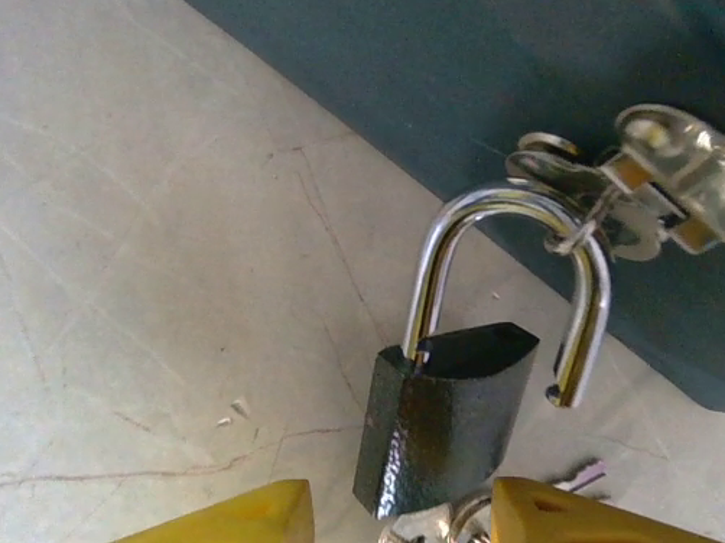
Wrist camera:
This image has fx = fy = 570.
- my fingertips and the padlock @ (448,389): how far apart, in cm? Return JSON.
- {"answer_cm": 2.3}
